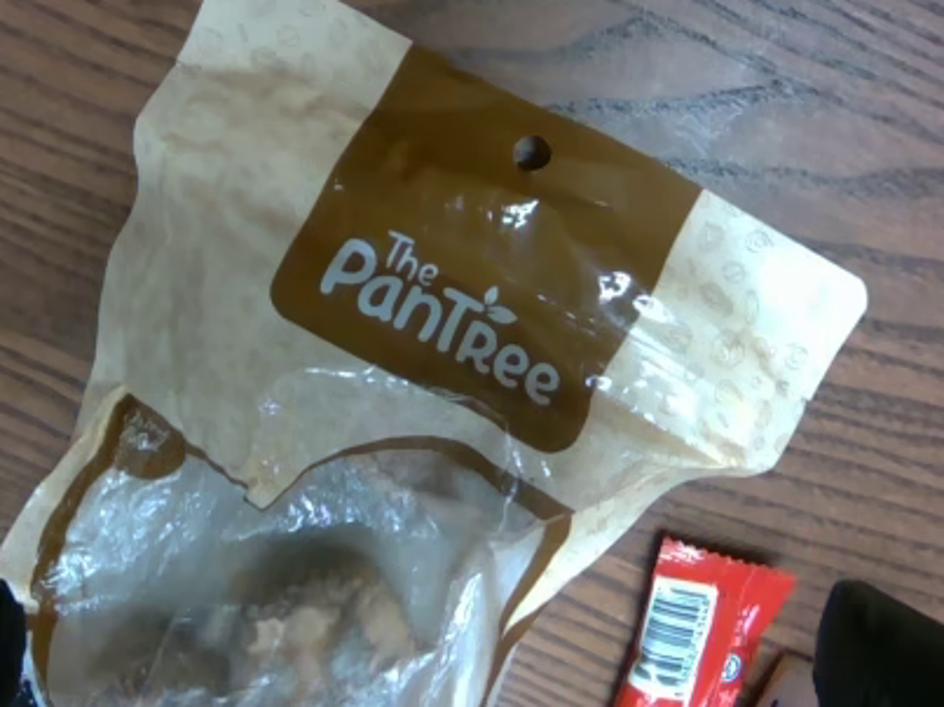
**Question:** If grasping right here misses the printed barcode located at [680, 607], was the gripper too far to the right or left in the camera view?
A: left
B: right
**Answer:** A

**Question:** If someone wants the gripper to touch the printed barcode, which way, left or right, should they move it in the camera's view?
A: right
B: left
**Answer:** A

